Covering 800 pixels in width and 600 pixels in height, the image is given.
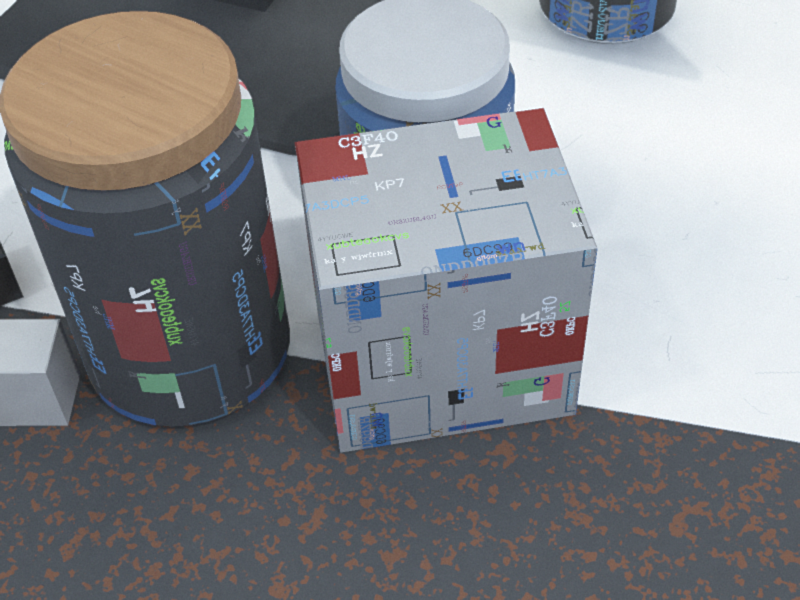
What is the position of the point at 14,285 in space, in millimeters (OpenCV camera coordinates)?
(-169, -6, 528)

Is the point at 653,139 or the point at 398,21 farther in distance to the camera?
the point at 653,139

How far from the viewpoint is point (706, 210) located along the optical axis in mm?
557

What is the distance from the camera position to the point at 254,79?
0.615m

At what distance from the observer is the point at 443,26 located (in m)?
0.476

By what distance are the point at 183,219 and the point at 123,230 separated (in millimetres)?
20

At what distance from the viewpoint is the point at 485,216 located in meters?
0.420

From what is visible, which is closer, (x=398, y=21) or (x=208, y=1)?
(x=398, y=21)

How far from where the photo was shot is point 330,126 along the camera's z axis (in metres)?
0.589

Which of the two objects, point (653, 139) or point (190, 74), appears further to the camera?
point (653, 139)

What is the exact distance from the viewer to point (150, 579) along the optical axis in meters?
0.444

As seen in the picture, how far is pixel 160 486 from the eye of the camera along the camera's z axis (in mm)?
470

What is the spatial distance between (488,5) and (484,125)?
0.773ft

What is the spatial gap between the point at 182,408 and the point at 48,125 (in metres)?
0.132

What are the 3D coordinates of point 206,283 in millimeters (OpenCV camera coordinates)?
(-68, -6, 426)

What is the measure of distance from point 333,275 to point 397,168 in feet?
0.183

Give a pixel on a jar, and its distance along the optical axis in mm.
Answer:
(151,212), 392 mm

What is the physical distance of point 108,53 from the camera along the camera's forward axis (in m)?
0.412
